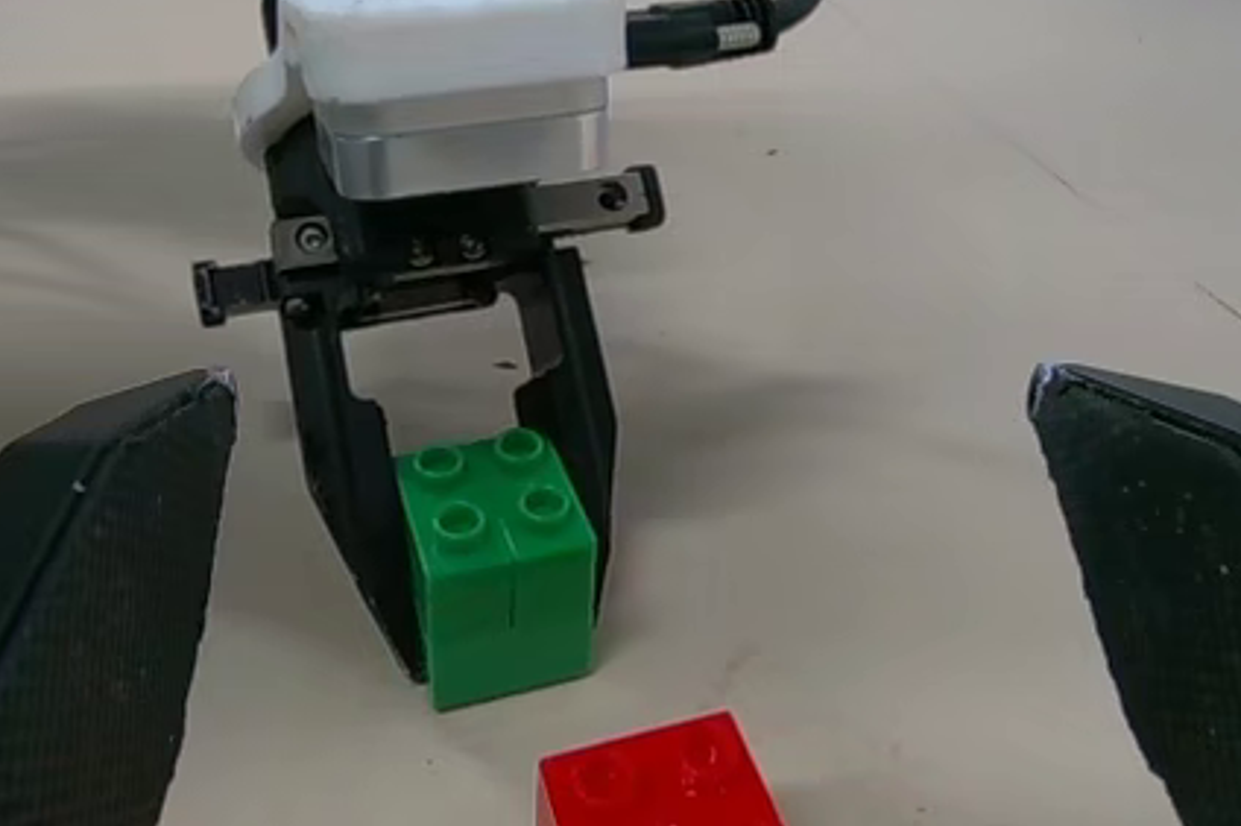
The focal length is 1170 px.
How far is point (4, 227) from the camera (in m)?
0.336
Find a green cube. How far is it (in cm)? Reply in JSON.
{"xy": [501, 537], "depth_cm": 19.0}
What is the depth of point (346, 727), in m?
0.207
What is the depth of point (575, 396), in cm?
22.4
